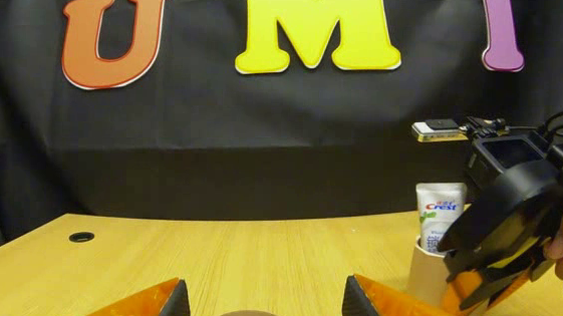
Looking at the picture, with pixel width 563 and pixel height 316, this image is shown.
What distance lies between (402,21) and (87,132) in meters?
0.757

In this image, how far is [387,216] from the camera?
2.255 ft

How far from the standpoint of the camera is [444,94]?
2.084 feet

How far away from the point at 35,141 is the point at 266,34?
2.010 ft

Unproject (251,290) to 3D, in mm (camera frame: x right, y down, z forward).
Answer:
(-39, 204, 402)

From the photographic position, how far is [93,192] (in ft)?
2.139

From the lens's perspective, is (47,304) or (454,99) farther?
(454,99)

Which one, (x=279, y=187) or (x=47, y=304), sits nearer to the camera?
(x=47, y=304)

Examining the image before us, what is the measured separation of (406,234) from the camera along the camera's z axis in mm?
576

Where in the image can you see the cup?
[429, 274]

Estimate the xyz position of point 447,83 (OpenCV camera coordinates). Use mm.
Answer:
(370, -186, 632)

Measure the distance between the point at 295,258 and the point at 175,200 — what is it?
31.2cm

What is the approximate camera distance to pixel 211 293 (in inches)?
15.31

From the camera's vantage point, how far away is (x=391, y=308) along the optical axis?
0.114 meters

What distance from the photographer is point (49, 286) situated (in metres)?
0.346

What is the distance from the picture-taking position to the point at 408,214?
0.680 m

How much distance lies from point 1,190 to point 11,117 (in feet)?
0.710
